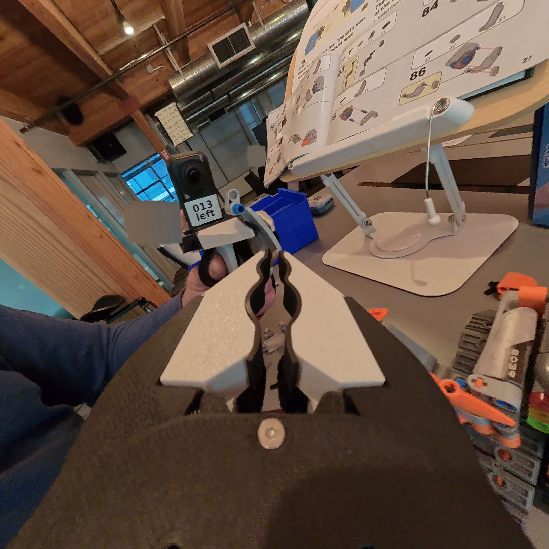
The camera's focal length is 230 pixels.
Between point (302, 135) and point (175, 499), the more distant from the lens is point (302, 135).
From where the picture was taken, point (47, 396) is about 29.8cm away.
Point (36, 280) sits 59.2cm from the camera.
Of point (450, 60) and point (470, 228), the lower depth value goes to point (450, 60).
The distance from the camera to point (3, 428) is 20.8cm.
